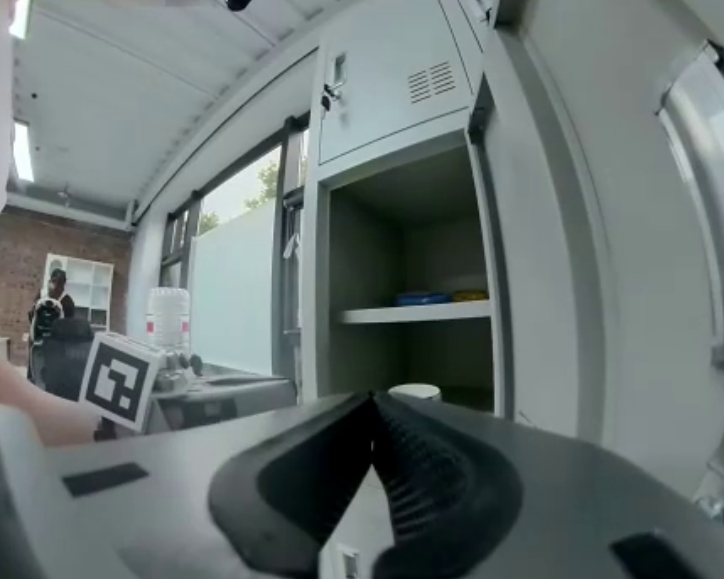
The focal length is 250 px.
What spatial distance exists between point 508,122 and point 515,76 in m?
0.04

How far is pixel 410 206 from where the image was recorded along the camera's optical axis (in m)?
0.53

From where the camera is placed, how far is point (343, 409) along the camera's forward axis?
0.321 ft

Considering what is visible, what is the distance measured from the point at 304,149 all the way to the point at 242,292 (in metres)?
1.12

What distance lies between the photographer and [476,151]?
0.25 meters

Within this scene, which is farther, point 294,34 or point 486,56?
point 294,34

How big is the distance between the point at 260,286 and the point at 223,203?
1136 millimetres

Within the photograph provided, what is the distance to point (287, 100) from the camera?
144.0cm

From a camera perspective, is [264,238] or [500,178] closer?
[500,178]

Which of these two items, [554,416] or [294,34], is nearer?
[554,416]

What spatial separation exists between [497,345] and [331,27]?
739 millimetres

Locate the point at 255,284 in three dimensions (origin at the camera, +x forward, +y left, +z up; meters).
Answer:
(1.689, 0.727, 0.026)

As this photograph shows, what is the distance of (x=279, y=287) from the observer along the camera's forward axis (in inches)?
56.53

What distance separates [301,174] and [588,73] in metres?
1.71

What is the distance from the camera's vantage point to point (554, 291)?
0.407ft

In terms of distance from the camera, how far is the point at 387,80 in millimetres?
327

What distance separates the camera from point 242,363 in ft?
5.79

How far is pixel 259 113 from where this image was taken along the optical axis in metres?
1.54

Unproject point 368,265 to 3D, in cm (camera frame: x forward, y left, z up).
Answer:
(52.1, -1.4, 4.8)

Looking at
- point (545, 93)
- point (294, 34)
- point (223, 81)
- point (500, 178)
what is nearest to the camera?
point (545, 93)

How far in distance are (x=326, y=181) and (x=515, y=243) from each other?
0.30 metres

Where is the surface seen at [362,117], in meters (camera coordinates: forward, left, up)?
(0.349, 0.003, 0.271)

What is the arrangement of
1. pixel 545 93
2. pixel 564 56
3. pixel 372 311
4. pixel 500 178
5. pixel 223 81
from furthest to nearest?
pixel 223 81, pixel 372 311, pixel 500 178, pixel 545 93, pixel 564 56
